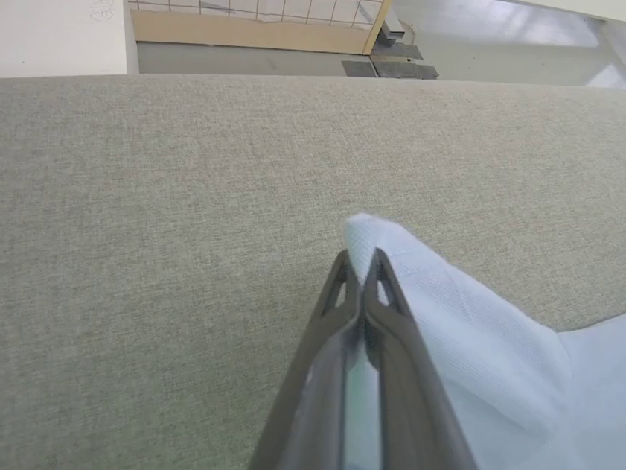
<question>What's the as-the-crow-flies distance from the spot at pixel x=48, y=135 to the spot at pixel x=193, y=382?
[1] 19 inches [2] 10 inches [3] 36 inches [4] 5 inches</question>
<answer>[4] 5 inches</answer>
<question>distance from camera to the spot at pixel x=550, y=146?
[1] 4 inches [2] 11 inches [3] 17 inches [4] 7 inches</question>
<answer>[2] 11 inches</answer>
<question>Is the spot at pixel x=48, y=135 more in the foreground than the spot at pixel x=354, y=133?
[1] No [2] Yes</question>
<answer>[2] Yes</answer>
